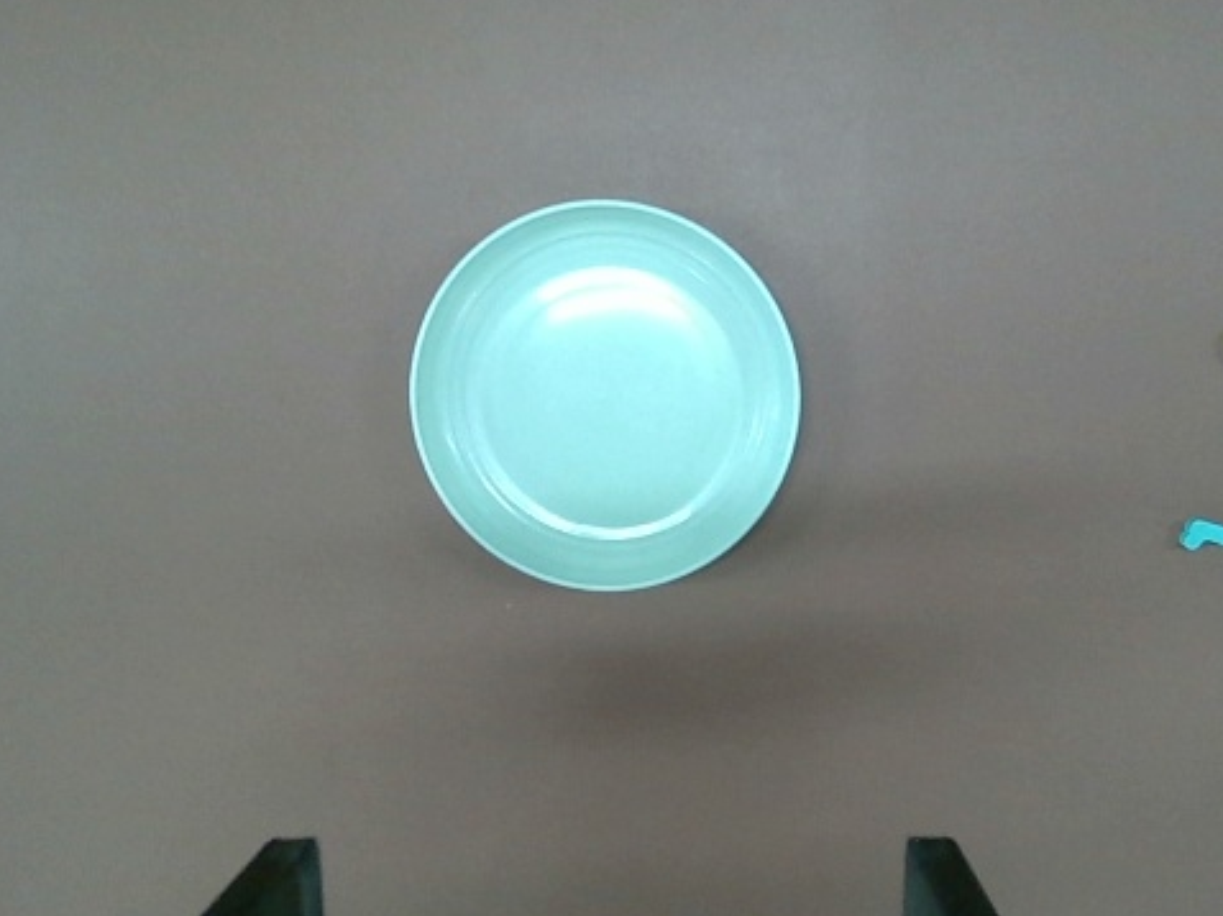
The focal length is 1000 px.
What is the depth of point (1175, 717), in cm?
53.8
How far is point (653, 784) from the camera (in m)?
0.556
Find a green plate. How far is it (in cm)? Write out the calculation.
Position in the image: (605, 382)
Edges: (410, 395), (799, 395)
Apparent size = 799 − 410 = 389 px
Actual size ≈ 19.8 cm
Depth = focal length × actual size ÷ apparent size = 1000 × 19.8 ÷ 389 = 50.9 cm
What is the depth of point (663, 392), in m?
0.519
